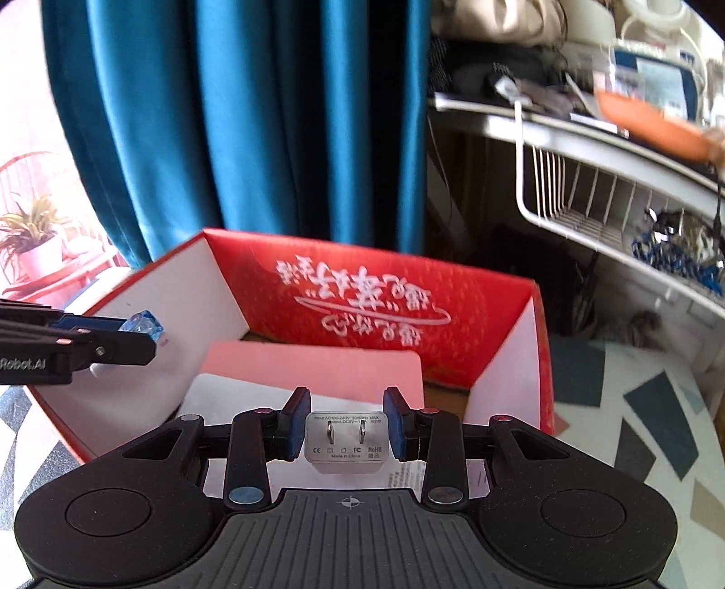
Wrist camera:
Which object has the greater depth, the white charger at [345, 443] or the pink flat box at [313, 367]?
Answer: pink flat box
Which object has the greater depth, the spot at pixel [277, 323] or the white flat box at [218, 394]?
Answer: spot at pixel [277, 323]
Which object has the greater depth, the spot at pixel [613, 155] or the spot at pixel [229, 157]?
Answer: spot at pixel [229, 157]
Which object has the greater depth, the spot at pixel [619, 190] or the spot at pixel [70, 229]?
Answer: spot at pixel [70, 229]
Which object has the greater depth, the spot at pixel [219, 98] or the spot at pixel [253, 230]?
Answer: spot at pixel [253, 230]
